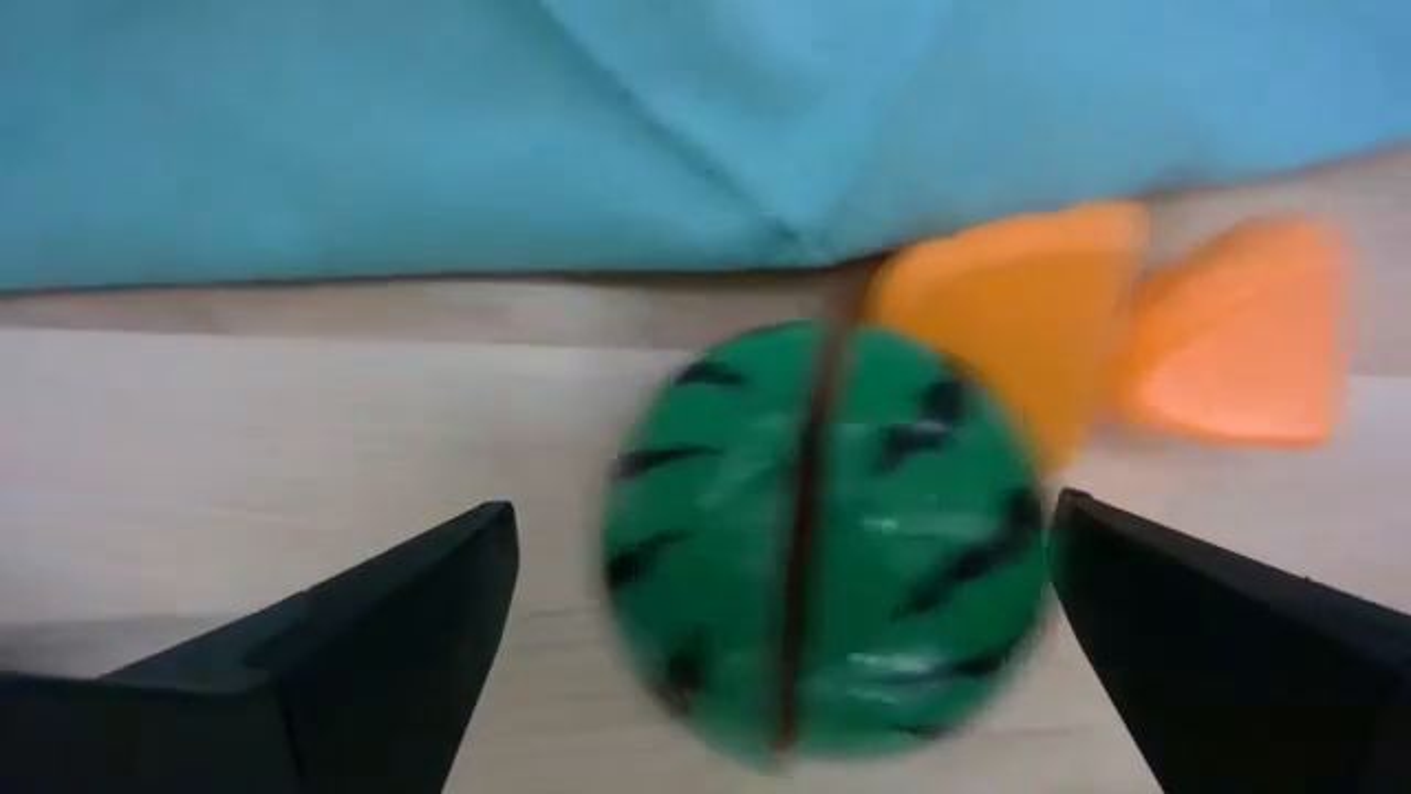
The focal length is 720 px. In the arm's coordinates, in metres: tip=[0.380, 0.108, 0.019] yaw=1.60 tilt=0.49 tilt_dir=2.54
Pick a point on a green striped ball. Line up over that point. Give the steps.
Green striped ball: at (816, 541)
Going straight down, the gripper lands at: (778, 528)
Gap right in the image: about -0.004 m
Gap up in the image: about 0.001 m
Image right, in the arm's axes = (cos(yaw), sin(yaw)) = (cos(1.60), sin(1.60)) = (-0.029, 1.000)
Image up, in the arm's axes = (-sin(yaw), cos(yaw)) = (-1.000, -0.029)
Move = gap right * image right + gap up * image up = -0.004 * (-0.029, 1.000) + 0.001 * (-1.000, -0.029) = (-0.001, -0.004) m
New position = tip + move = (0.380, 0.108) + (-0.001, -0.004) = (0.379, 0.104) m
Distance to move = sqrt((-0.001)^2 + (-0.004)^2) = 0.004 m
Lined up before the move (within 0.02 m)? 0.004 < 0.02, so yes
